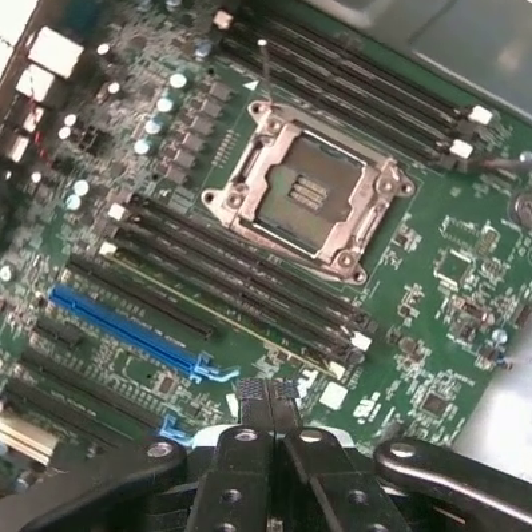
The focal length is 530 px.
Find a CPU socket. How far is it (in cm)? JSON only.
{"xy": [308, 195], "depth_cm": 29.4}
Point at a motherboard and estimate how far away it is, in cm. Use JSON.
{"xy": [254, 199], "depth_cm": 29.0}
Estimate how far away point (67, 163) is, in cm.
29.6
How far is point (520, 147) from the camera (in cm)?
29.3
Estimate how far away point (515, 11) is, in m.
0.203
